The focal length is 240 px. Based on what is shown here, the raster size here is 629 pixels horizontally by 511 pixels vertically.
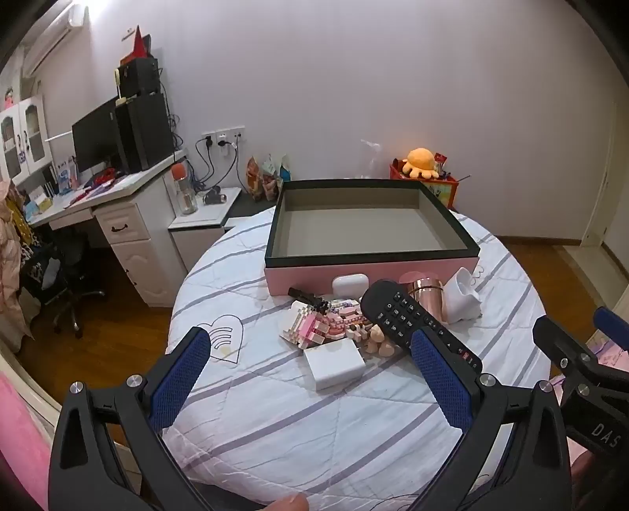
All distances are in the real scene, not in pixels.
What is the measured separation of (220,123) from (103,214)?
757 millimetres

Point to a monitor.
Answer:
[98, 146]

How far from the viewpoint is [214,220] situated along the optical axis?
1043 millimetres

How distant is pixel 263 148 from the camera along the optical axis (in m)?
1.180

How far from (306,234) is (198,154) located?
3.720 feet

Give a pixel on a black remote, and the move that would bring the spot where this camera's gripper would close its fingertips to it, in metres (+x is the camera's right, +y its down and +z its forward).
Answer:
(409, 319), offset (0.096, 0.023, 0.081)

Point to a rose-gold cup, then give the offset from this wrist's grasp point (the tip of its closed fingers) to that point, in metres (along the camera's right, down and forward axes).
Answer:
(427, 295), offset (0.129, 0.005, 0.110)

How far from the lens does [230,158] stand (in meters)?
1.201

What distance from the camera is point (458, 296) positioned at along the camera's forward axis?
9.03 inches

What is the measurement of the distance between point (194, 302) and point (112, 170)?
130.8 centimetres

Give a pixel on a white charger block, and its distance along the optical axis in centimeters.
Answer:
(339, 363), 20.7 centimeters

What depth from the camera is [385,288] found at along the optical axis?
0.226m

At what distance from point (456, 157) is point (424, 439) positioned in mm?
1453

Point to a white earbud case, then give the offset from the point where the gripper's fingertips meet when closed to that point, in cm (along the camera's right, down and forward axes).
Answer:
(349, 283), offset (4.6, -0.7, 13.9)

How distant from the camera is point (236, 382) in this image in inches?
8.29

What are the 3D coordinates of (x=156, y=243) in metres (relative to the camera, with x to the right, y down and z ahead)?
(-0.696, -0.069, 0.953)

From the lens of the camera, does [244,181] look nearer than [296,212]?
No

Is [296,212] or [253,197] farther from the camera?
[253,197]

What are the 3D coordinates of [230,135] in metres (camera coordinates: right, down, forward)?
(-0.415, -0.658, 1.122)

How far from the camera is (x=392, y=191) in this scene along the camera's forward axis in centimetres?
45.5

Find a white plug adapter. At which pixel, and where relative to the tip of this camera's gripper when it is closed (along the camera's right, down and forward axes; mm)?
(464, 295), offset (170, 5, 93)

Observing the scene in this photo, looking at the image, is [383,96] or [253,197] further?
[253,197]

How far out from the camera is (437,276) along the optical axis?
287mm
